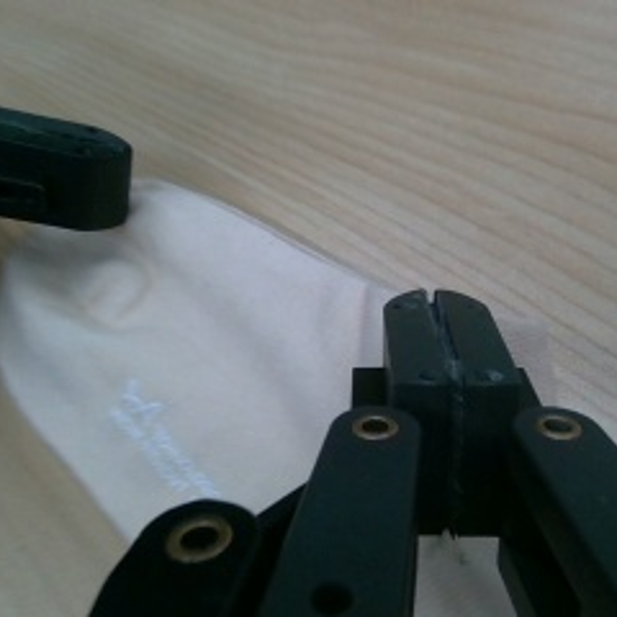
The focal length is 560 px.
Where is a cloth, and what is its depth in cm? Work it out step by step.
Position in the image: (186, 330)
Endpoints: (99, 503), (244, 213)
Size in the image = sqrt((244 - 99)**2 + (503 - 213)**2) = 324 px
True size ~ 9.0 cm
Depth = focal length * true size / size in the image = 560 * 9.0 / 324 = 15.6 cm
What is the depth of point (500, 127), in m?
0.17
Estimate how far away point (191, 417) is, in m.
0.14
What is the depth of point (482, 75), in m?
0.19
